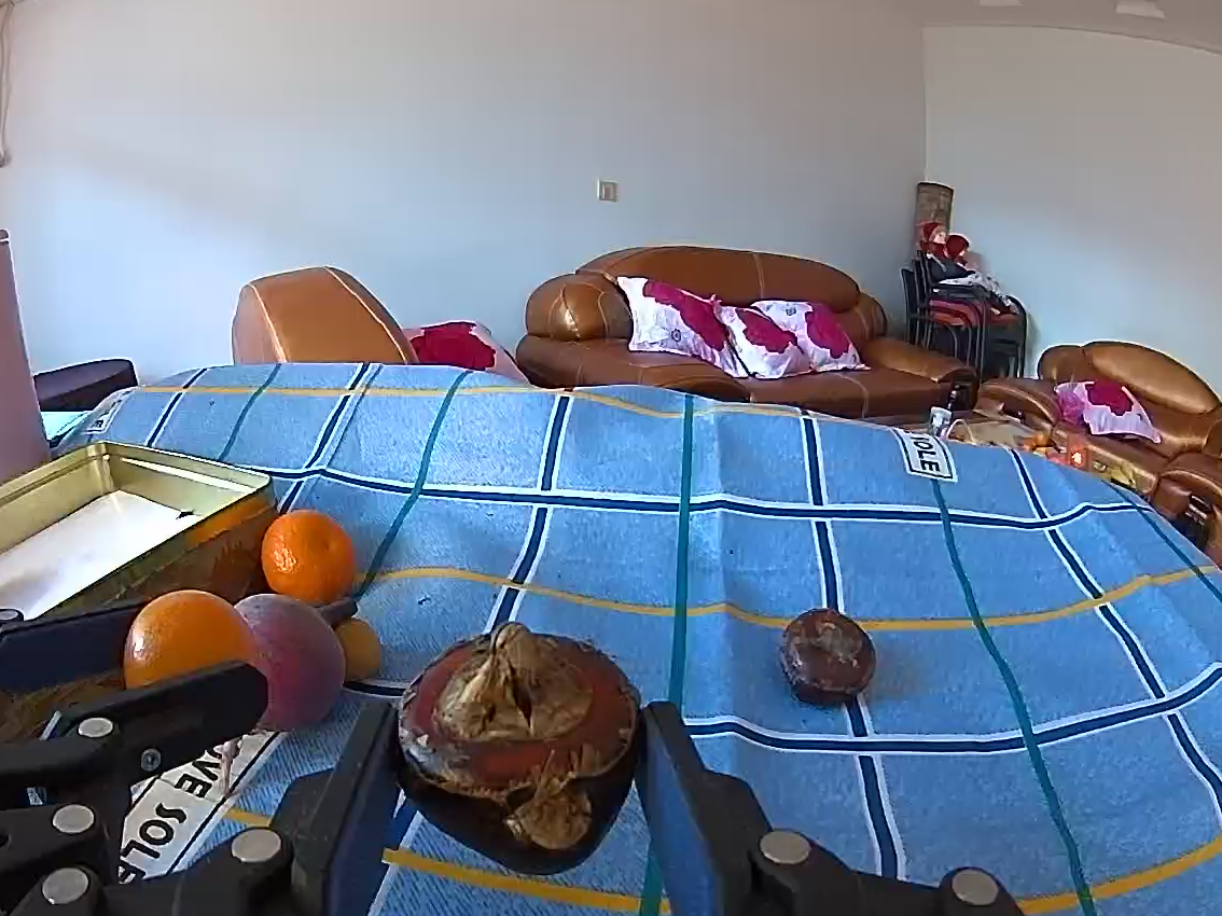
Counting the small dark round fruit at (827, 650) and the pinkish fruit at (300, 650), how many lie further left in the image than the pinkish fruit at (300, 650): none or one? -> none
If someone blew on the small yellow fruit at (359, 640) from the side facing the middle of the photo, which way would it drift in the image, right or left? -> left
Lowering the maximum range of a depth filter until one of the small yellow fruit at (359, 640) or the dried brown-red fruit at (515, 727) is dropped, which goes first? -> the small yellow fruit
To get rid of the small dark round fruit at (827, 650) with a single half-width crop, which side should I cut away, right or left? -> right
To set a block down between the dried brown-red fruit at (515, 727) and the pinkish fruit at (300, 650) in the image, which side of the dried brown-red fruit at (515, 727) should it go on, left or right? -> left
